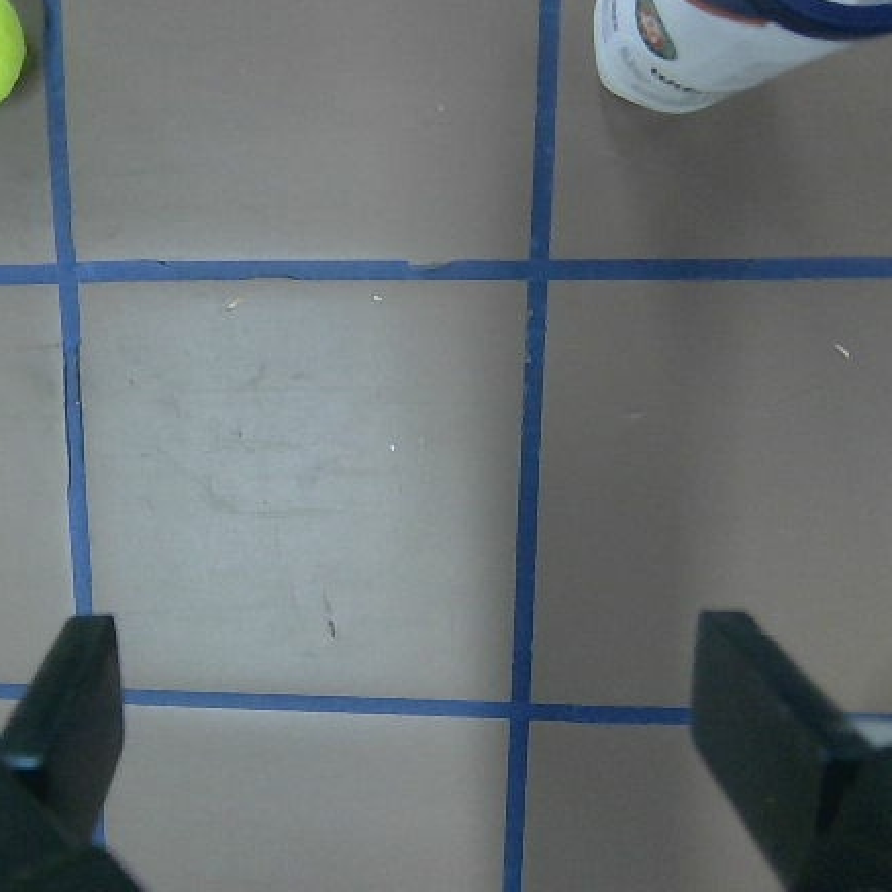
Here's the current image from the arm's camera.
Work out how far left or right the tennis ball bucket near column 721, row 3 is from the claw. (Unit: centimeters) Around 9.4 centimeters to the right.
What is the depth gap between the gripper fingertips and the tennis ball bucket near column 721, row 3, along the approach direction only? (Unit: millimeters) Roughly 140 millimeters.
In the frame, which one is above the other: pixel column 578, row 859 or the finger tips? The finger tips appear above pixel column 578, row 859 in the frame.
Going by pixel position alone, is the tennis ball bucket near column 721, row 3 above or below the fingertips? The tennis ball bucket near column 721, row 3 appears above the fingertips in the camera image.
